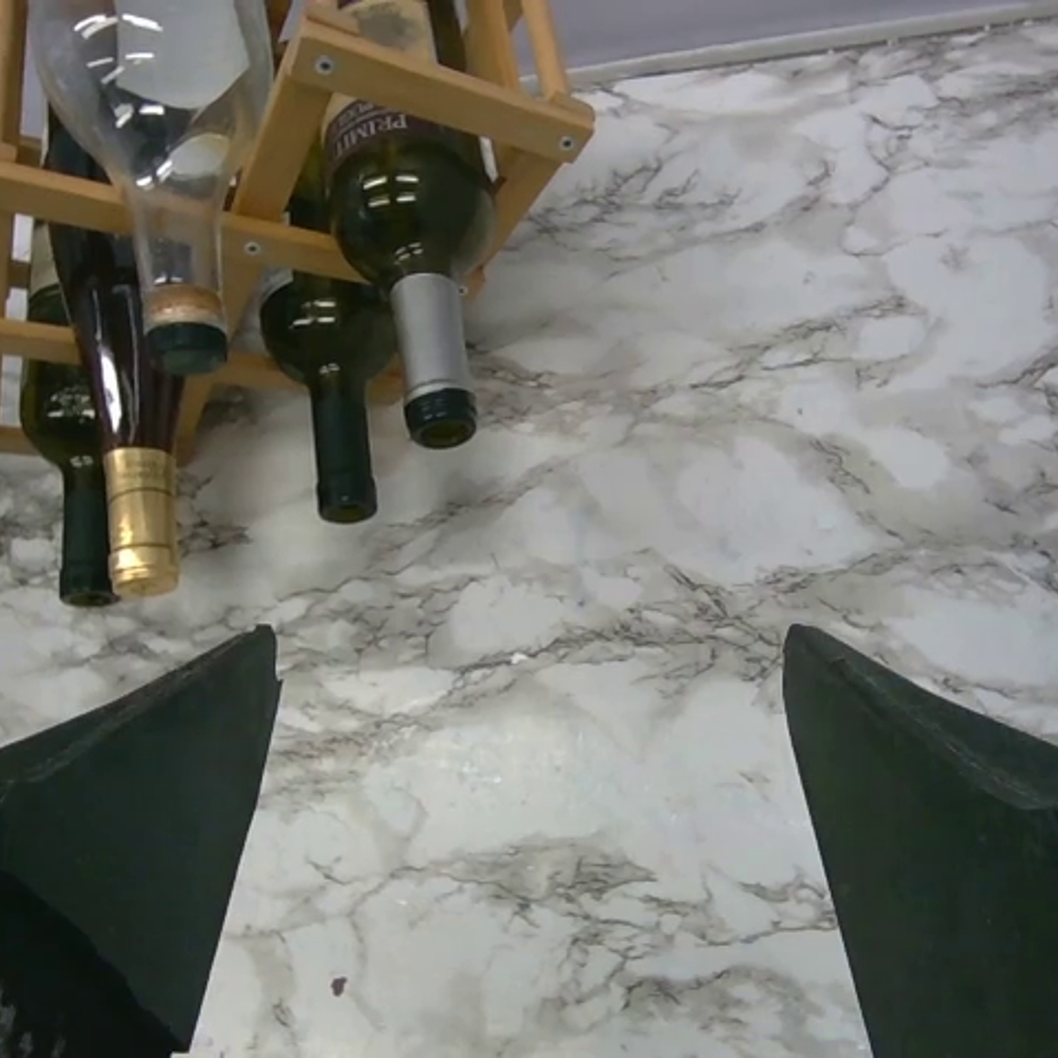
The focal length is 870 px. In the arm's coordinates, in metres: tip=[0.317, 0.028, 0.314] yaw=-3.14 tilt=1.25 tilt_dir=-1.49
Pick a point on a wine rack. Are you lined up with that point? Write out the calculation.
Wine rack: at (536, 133)
Where the gripper would land if lowered straight down: (700, 792)
Offset right in the picture ≈ -0.034 m
Offset up in the picture ≈ 0.250 m
Picture right, in the arm's axes = (cos(yaw), sin(yaw)) = (cos(-3.14), sin(-3.14)) = (-1.000, -0.002)
Picture up, in the arm's axes = (-sin(yaw), cos(yaw)) = (0.002, -1.000)
Move = offset right × picture right + offset up × picture up = -0.034 × (-1.000, -0.002) + 0.250 × (0.002, -1.000) = (0.035, -0.250) m
New position = tip + move = (0.317, 0.028) + (0.035, -0.250) = (0.352, -0.222) m
Length of the move = √(0.035² + (-0.250)²) = 0.252 m
Lined up (within 0.02 m)? 0.252 ≥ 0.02, so no
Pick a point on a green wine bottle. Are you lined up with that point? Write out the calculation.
Green wine bottle: at (408, 181)
Where the gripper would land if lowered straight down: (700, 792)
Offset right in the picture ≈ -0.086 m
Offset up in the picture ≈ 0.230 m
Picture right, in the arm's axes = (cos(yaw), sin(yaw)) = (cos(-3.14), sin(-3.14)) = (-1.000, -0.002)
Picture up, in the arm's axes = (-sin(yaw), cos(yaw)) = (0.002, -1.000)
Move = offset right × picture right + offset up × picture up = -0.086 × (-1.000, -0.002) + 0.230 × (0.002, -1.000) = (0.086, -0.230) m
New position = tip + move = (0.317, 0.028) + (0.086, -0.230) = (0.403, -0.202) m
Length of the move = √(0.086² + (-0.230)²) = 0.246 m
Lined up (within 0.02 m)? 0.246 ≥ 0.02, so no
